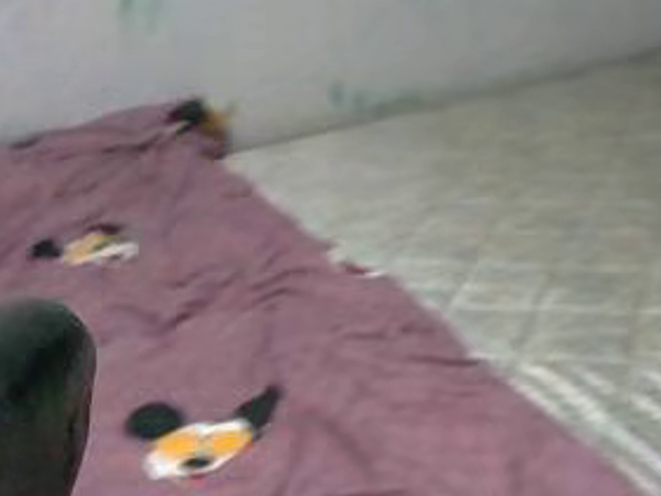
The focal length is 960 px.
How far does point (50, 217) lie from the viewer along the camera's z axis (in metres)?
1.210

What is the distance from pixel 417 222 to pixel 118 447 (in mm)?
530

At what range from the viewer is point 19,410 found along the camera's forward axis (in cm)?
7.9

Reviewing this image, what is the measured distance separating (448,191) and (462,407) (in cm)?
55.3

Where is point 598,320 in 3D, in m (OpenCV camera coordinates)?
(0.251, 0.069, 0.898)

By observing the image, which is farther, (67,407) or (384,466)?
(384,466)

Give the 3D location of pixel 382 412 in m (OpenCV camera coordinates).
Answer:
(0.041, 0.131, 0.757)

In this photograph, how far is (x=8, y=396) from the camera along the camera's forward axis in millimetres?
78

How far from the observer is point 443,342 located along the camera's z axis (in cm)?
87.0

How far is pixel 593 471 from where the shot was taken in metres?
0.642

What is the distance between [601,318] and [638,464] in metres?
0.224

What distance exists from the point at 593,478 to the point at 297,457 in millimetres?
219

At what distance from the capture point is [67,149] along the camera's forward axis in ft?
4.480

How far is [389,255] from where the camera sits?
43.08 inches

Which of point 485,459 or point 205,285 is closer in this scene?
point 485,459

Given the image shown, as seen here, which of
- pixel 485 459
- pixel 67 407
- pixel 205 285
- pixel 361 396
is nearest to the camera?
pixel 67 407

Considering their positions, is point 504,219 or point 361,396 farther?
point 504,219

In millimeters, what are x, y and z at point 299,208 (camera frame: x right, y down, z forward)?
(-40, -51, 1264)

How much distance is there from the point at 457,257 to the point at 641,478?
0.423 meters

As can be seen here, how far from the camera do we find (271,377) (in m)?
0.835

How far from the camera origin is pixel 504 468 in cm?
66.1

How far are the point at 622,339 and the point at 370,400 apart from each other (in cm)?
24.8

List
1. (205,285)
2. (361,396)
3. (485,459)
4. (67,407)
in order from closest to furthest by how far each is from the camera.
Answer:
(67,407) < (485,459) < (361,396) < (205,285)
